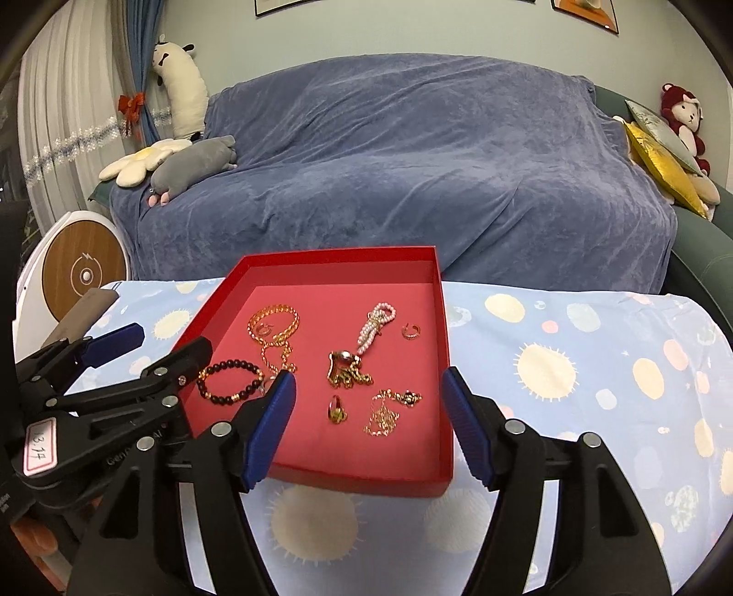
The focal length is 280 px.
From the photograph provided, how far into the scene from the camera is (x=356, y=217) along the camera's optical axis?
2.394 ft

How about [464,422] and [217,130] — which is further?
[217,130]

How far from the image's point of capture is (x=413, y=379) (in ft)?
0.750

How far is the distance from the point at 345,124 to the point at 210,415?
3.570 feet

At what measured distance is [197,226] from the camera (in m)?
0.824

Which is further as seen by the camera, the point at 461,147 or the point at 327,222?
the point at 461,147

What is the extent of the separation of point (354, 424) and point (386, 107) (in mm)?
1109

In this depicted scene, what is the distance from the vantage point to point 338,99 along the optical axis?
951 mm

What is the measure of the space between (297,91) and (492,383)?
1.429 meters

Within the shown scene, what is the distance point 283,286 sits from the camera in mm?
359

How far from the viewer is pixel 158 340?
0.296m

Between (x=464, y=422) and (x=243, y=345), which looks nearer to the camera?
(x=464, y=422)

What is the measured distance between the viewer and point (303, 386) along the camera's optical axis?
0.236 metres

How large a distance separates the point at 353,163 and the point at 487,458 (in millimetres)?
911

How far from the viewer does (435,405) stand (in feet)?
0.673

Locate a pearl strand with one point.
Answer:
[375,328]

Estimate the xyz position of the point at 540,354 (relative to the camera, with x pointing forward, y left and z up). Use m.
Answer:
(0.233, -0.169, -0.055)

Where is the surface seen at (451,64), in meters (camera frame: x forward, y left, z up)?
(0.901, -0.377, 1.041)
